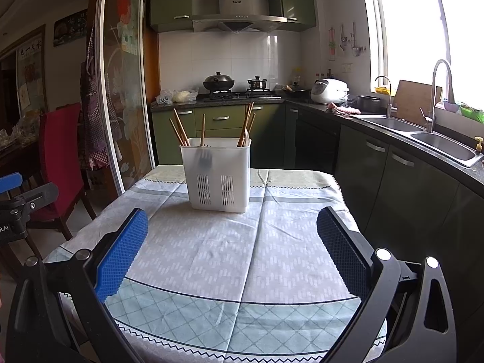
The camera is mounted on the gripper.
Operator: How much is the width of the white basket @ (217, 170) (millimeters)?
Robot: 138
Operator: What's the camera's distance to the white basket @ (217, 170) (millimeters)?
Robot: 418
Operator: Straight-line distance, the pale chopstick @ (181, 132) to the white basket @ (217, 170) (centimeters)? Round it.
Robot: 11
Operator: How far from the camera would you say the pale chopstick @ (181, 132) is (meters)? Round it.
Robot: 0.42
